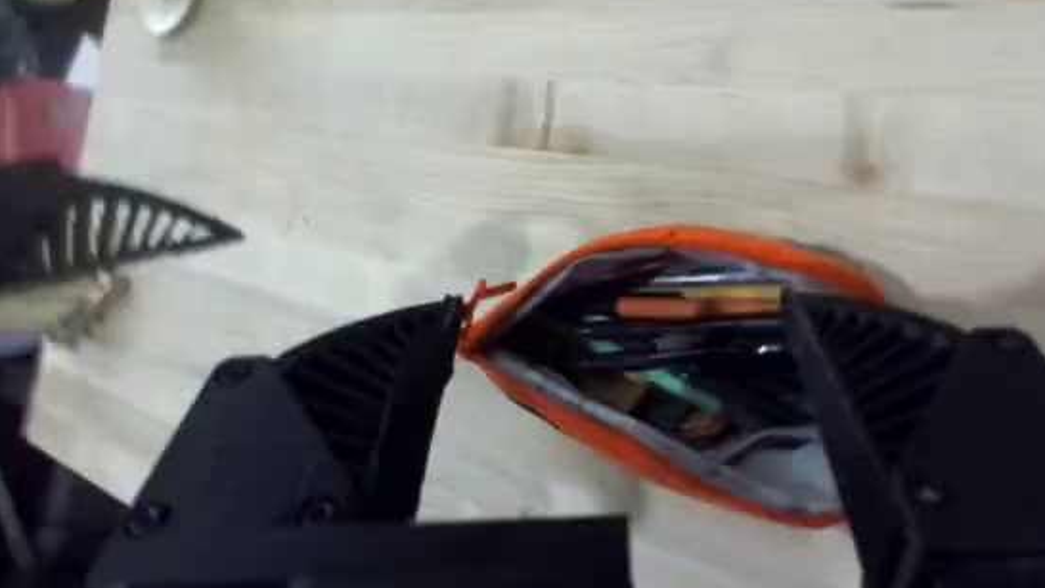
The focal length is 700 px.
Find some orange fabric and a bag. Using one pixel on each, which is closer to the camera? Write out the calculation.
Orange fabric: pixel (764, 249), depth ≈ 30.0 cm
Bag: pixel (653, 303), depth ≈ 35.1 cm
Compare the depths: 30.0 < 35.1
Answer: orange fabric
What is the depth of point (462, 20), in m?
0.49
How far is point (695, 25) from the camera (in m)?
0.41
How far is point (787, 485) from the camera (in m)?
0.32
